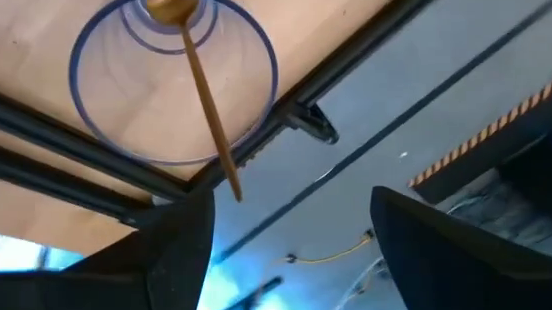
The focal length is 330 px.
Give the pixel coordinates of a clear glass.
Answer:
[174,76]

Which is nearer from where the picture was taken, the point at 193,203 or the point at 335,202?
the point at 193,203

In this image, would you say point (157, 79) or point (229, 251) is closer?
point (157, 79)

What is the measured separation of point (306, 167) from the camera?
174.5 cm

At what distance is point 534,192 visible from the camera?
218.9 cm

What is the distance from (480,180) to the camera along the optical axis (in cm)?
240.6

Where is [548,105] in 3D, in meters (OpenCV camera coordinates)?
(1.621, -0.296, 2.014)

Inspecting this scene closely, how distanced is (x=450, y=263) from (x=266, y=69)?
0.863 feet

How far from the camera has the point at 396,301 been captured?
3602 millimetres

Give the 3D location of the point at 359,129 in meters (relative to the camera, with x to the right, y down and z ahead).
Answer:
(0.421, -0.130, 1.672)

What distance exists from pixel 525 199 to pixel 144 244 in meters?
2.717

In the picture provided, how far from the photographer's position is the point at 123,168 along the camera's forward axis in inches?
12.64

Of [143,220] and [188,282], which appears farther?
[143,220]

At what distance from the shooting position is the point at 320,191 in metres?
1.925

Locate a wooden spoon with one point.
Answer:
(206, 101)

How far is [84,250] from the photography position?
1.339ft

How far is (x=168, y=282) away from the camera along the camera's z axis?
0.069 metres

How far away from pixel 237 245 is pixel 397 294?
223.3 centimetres

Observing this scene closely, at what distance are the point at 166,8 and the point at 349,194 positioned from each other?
1930 millimetres
